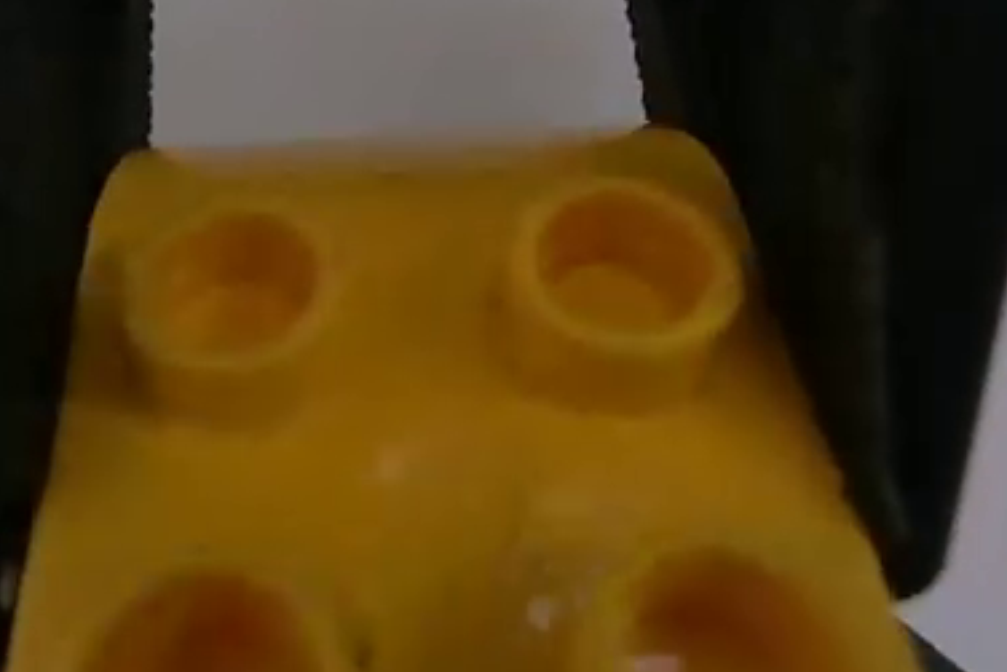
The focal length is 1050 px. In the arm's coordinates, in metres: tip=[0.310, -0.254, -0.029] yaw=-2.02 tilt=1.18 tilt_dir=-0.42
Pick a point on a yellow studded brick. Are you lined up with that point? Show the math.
Yellow studded brick: at (416, 469)
Spot straight below the gripper: (363, 573)
Gap right in the picture ≈ 0.006 m
Gap up in the picture ≈ -0.015 m, after correcting for the viewing angle (in raw pixels, the point is above the landing spot)
Picture right, in the arm's axes = (cos(yaw), sin(yaw)) = (cos(-2.02), sin(-2.02)) = (-0.434, -0.901)
Picture up, in the arm's axes = (-sin(yaw), cos(yaw)) = (0.901, -0.434)
Move = gap right * picture right + gap up * picture up = 0.006 * (-0.434, -0.901) + (-0.015) * (0.901, -0.434) = (-0.016, 0.001) m
Goal = tip + move = (0.310, -0.254) + (-0.016, 0.001) = (0.294, -0.253) m
Length of the move = sqrt((-0.016)^2 + 0.001^2) = 0.016 m
Lined up (within 0.02 m)? 0.016 < 0.02, so yes
